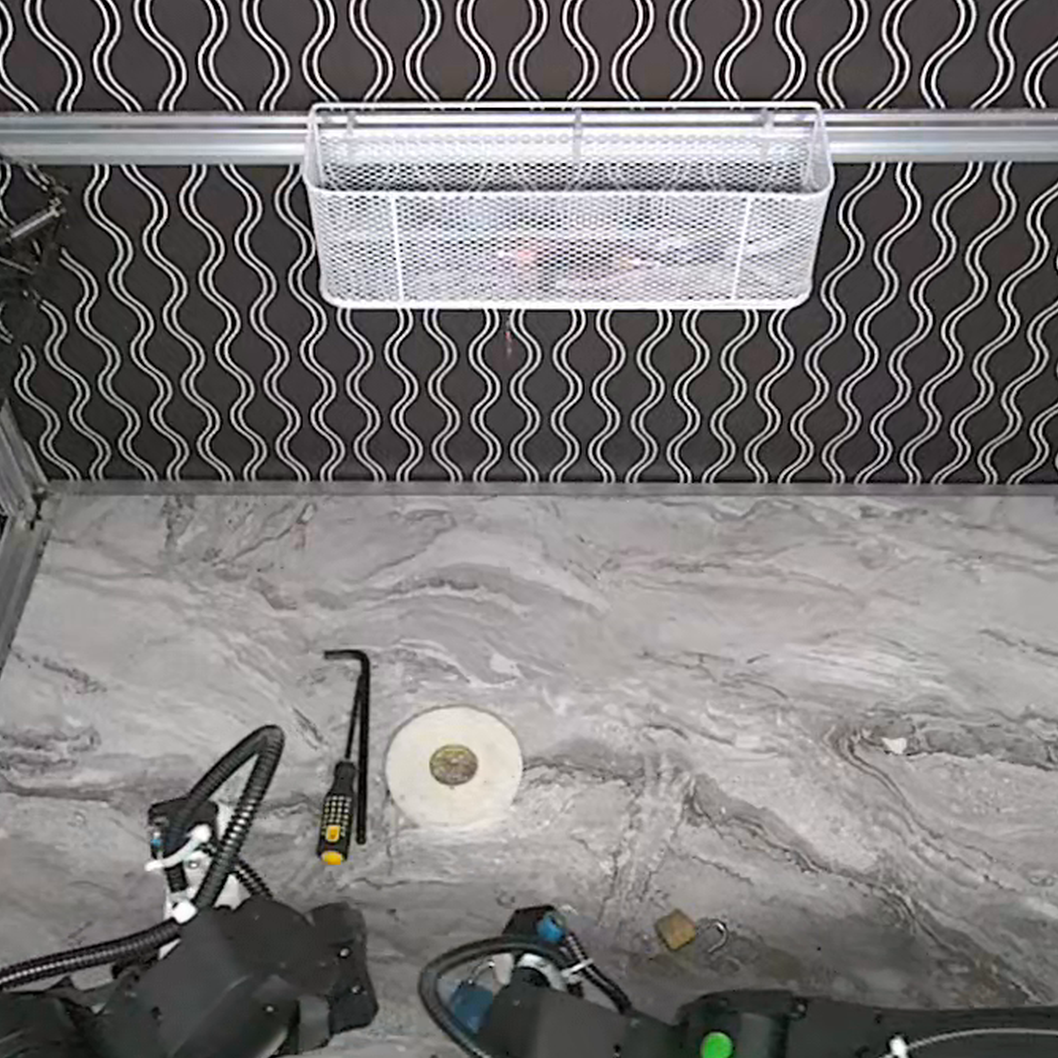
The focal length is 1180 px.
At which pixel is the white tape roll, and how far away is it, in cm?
(498, 765), 101.1 cm
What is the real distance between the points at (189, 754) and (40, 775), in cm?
12.6
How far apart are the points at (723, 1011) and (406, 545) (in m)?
0.701
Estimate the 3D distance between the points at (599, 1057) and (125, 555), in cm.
78.5
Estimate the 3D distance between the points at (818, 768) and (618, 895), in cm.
21.5
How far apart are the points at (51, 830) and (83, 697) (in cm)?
13.2
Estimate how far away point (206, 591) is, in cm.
113.9
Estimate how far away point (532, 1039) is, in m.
0.577
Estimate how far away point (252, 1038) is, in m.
0.518
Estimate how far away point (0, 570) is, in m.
1.224
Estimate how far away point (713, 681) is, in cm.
107.7
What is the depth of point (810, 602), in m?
1.131
